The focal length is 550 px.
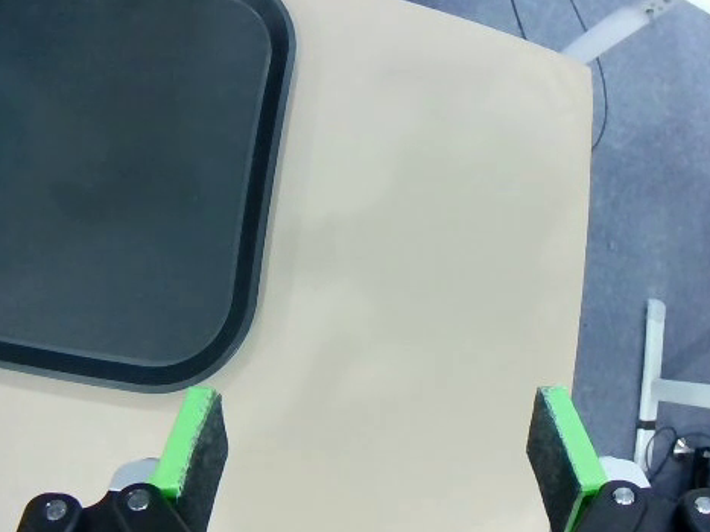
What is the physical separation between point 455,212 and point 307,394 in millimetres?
149

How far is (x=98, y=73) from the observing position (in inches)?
12.07

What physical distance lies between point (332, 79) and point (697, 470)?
1.524 metres

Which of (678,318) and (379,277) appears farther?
(678,318)

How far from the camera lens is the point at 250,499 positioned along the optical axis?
31.0cm

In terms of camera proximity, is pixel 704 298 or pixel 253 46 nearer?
pixel 253 46

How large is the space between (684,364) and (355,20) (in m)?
1.395

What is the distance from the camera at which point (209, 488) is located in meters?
0.118

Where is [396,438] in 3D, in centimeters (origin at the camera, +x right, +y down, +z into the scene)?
(2.5, 10.8, 33.2)

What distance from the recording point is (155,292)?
0.305m

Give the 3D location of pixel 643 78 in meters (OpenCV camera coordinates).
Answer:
(0.824, -0.548, 1.364)

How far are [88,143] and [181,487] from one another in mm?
265

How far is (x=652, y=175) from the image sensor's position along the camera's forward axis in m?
1.333

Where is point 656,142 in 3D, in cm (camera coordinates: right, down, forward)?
(83.7, -35.2, 134.9)

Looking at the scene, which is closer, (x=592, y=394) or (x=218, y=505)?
(x=218, y=505)

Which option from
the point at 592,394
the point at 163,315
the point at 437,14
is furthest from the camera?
the point at 592,394

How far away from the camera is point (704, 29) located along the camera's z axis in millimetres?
1465

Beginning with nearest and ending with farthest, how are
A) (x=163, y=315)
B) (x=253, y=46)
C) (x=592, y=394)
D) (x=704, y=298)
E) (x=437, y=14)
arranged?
(x=163, y=315) < (x=253, y=46) < (x=437, y=14) < (x=592, y=394) < (x=704, y=298)

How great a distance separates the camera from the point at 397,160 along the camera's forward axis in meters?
0.347

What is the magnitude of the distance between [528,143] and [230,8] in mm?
226

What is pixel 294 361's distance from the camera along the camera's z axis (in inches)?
12.73

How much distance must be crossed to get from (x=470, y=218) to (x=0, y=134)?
31.3cm

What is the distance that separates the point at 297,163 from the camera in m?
0.333
